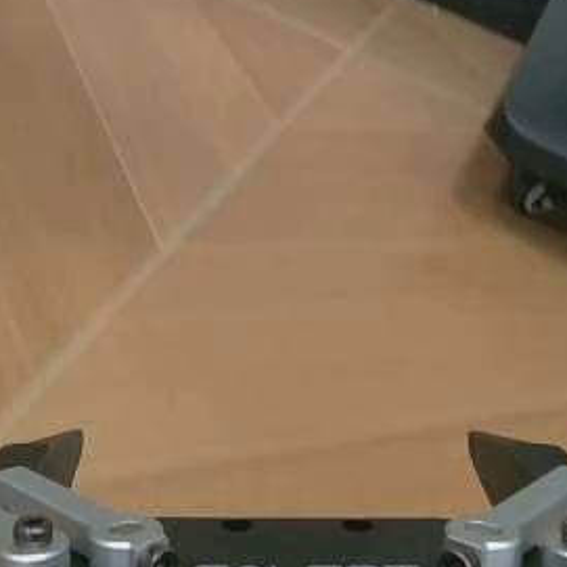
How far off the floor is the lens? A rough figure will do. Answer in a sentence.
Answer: The camera is at 28 centimeters.
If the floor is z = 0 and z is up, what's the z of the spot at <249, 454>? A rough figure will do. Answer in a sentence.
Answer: It's 0 centimeters up.
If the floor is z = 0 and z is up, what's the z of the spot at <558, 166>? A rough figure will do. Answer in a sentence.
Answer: Its height is 7 centimeters.
